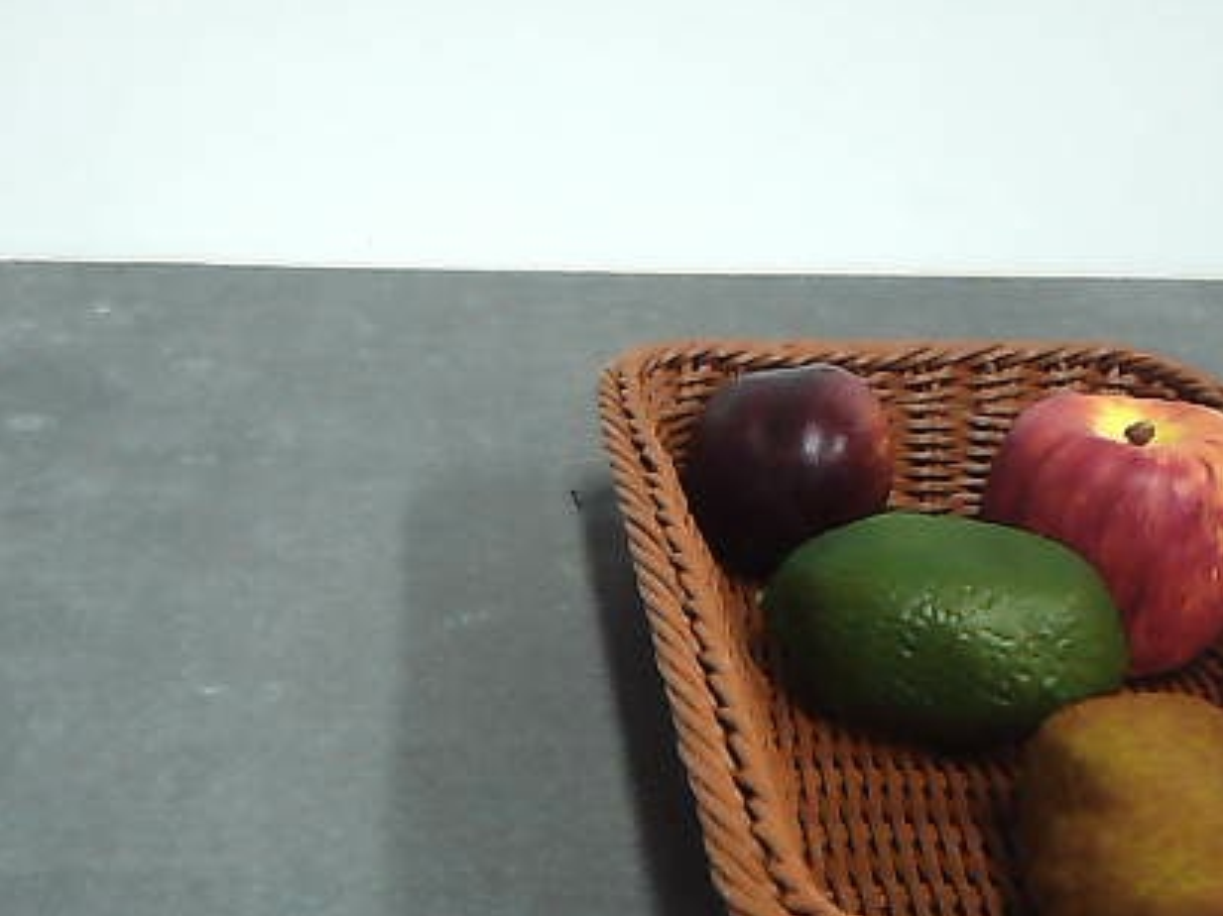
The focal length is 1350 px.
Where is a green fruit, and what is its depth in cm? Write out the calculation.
Position in the image: (941, 620)
Edges: (946, 515), (946, 744)
Apparent size = 744 − 515 = 229 px
Actual size ≈ 5.7 cm
Depth = focal length × actual size / apparent size = 1350 × 5.7 / 229 = 33.6 cm
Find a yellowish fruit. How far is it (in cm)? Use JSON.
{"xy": [1179, 834], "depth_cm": 25.9}
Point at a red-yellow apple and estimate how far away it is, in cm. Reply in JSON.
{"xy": [1135, 510], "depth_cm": 33.7}
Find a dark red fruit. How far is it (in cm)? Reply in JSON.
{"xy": [790, 456], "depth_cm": 38.5}
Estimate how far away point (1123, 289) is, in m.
0.70
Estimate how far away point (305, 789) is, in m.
0.34
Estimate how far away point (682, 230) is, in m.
0.69
